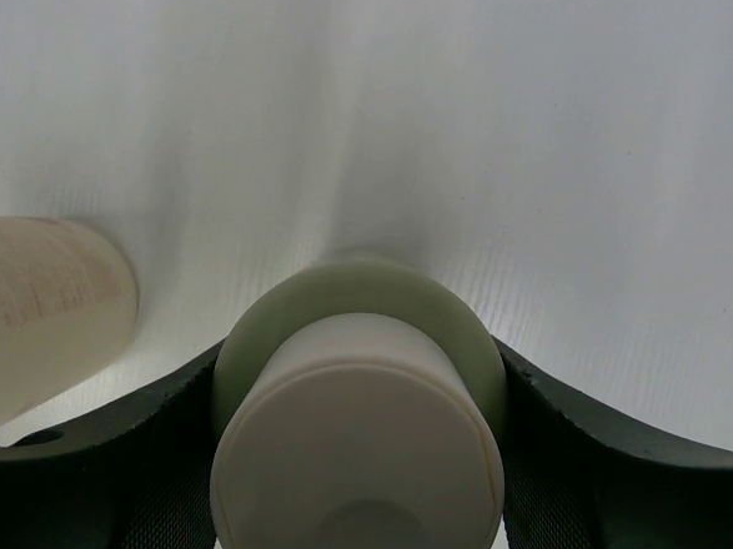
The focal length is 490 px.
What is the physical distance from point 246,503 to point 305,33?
0.198 meters

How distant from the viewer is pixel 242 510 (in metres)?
0.079

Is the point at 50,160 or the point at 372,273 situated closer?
the point at 372,273

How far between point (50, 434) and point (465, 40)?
0.687ft

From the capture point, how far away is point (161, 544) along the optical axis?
87mm

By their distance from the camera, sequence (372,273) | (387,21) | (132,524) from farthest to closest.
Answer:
(387,21) → (372,273) → (132,524)

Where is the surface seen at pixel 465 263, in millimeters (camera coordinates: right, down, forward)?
(45, -5, 225)

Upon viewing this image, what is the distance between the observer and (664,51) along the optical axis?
21.2 cm

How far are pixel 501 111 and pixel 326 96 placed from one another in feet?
0.257

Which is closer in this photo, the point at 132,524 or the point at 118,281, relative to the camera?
the point at 132,524

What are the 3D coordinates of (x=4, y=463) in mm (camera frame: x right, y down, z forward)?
(-39, 21, 53)

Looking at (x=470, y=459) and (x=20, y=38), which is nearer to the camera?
(x=470, y=459)

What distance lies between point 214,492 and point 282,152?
0.553 feet

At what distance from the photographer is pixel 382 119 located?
0.219 m

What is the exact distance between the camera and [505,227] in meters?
0.222

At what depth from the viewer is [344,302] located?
0.355ft

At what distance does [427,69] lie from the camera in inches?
8.49

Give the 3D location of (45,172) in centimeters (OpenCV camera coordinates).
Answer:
(-14.8, -4.7, 22.6)

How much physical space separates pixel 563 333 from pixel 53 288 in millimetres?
212

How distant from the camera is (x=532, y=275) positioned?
22.5 cm

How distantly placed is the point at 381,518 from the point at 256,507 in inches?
0.80

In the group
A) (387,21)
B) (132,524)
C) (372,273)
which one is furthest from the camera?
(387,21)

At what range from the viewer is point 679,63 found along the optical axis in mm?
212
